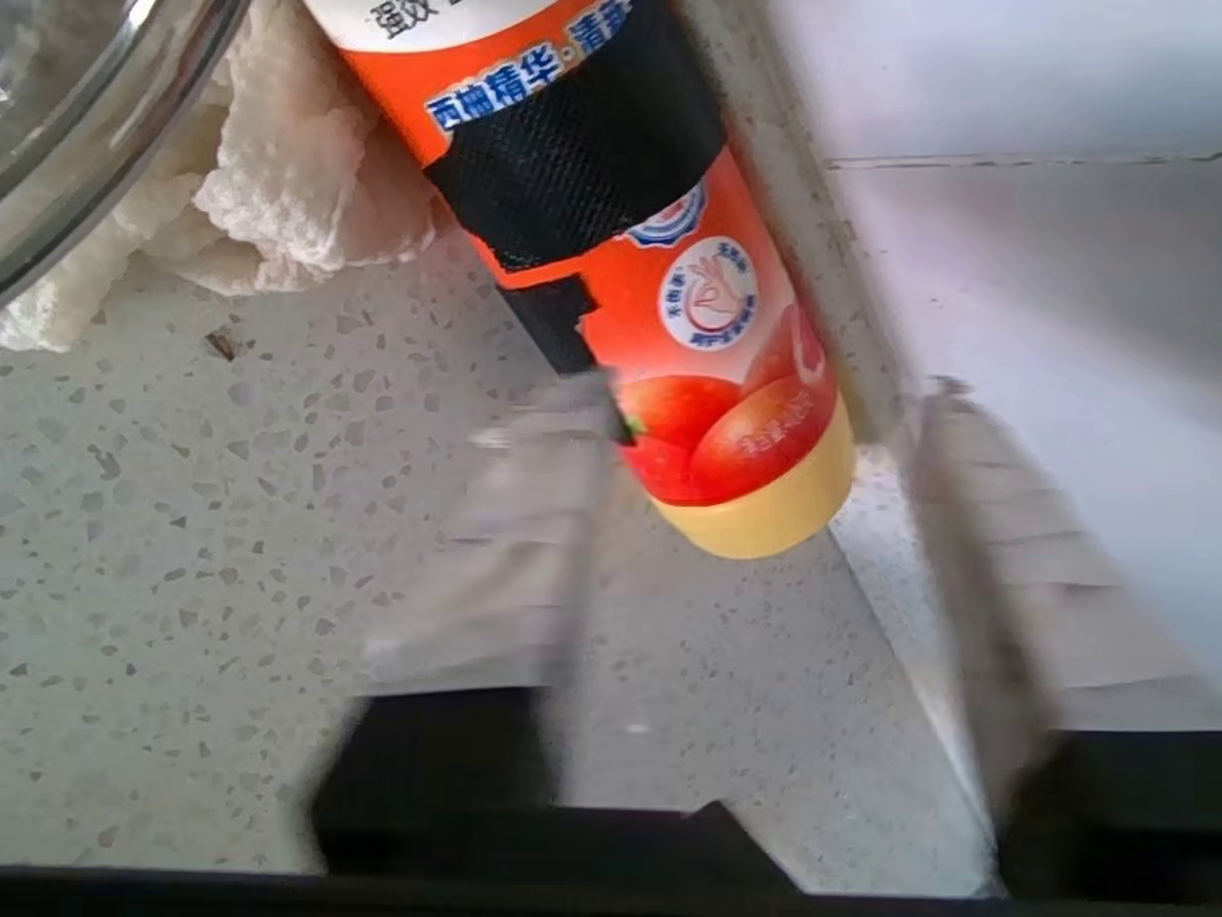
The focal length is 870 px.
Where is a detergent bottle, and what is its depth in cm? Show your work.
Position in the image: (639, 249)
Edges: (494, 279), (725, 121)
Apparent span = √((725 − 494)² + (279 − 121)²) = 280 px
Actual span ≈ 5.2 cm
Distance = focal length × actual span ÷ apparent span = 870 × 5.2 ÷ 280 = 16.2 cm
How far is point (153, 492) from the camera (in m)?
0.158
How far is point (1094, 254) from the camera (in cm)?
16.5
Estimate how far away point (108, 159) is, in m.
0.135
